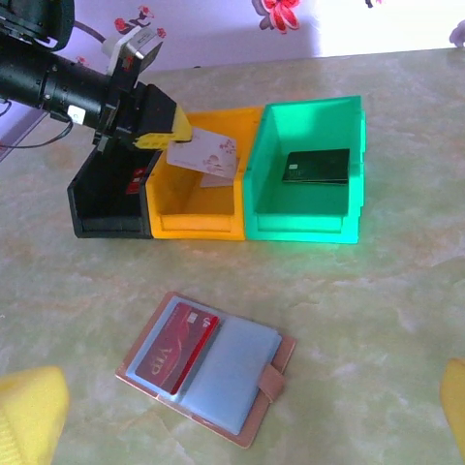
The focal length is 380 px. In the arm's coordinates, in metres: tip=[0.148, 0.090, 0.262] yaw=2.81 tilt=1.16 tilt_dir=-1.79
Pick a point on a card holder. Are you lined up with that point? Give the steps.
Card holder: at (236, 380)
Going straight down, the gripper lands: below the picture
Offset right in the picture ≈ -0.080 m
Offset up in the picture ≈ 0.090 m
Picture right, in the arm's axes = (cos(yaw), sin(yaw)) = (cos(2.81), sin(2.81)) = (-0.946, 0.326)
Picture up, in the arm's axes = (-sin(yaw), cos(yaw)) = (-0.326, -0.946)
Move = offset right × picture right + offset up × picture up = -0.080 × (-0.946, 0.326) + 0.090 × (-0.326, -0.946) = (0.046, -0.111) m
Target = tip + move = (0.148, 0.090) + (0.046, -0.111) = (0.194, -0.021) m
Length of the move = √(0.046² + (-0.111)²) = 0.120 m
Lined up (within 0.02 m)? 0.120 ≥ 0.02, so no
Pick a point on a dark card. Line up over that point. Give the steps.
Dark card: at (325, 167)
Going straight down, the gripper lands: below the picture
Offset right in the picture ≈ 0.037 m
Offset up in the picture ≈ 0.352 m
Picture right, in the arm's axes = (cos(yaw), sin(yaw)) = (cos(2.81), sin(2.81)) = (-0.946, 0.326)
Picture up, in the arm's axes = (-sin(yaw), cos(yaw)) = (-0.326, -0.946)
Move = offset right × picture right + offset up × picture up = 0.037 × (-0.946, 0.326) + 0.352 × (-0.326, -0.946) = (-0.150, -0.321) m
Target = tip + move = (0.148, 0.090) + (-0.150, -0.321) = (-0.002, -0.231) m
Length of the move = √((-0.150)² + (-0.321)²) = 0.354 m
Lined up before the move (within 0.02 m)? 0.354 ≥ 0.02, so no
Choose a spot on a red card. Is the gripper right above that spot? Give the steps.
Red card: at (165, 365)
Going straight down, the gripper lands: below the picture
Offset right in the picture ≈ -0.155 m
Offset up in the picture ≈ 0.114 m
Picture right, in the arm's axes = (cos(yaw), sin(yaw)) = (cos(2.81), sin(2.81)) = (-0.946, 0.326)
Picture up, in the arm's axes = (-sin(yaw), cos(yaw)) = (-0.326, -0.946)
Move = offset right × picture right + offset up × picture up = -0.155 × (-0.946, 0.326) + 0.114 × (-0.326, -0.946) = (0.109, -0.158) m
Target = tip + move = (0.148, 0.090) + (0.109, -0.158) = (0.257, -0.068) m
Length of the move = √(0.109² + (-0.158)²) = 0.192 m
Lined up (within 0.02 m)? 0.192 ≥ 0.02, so no
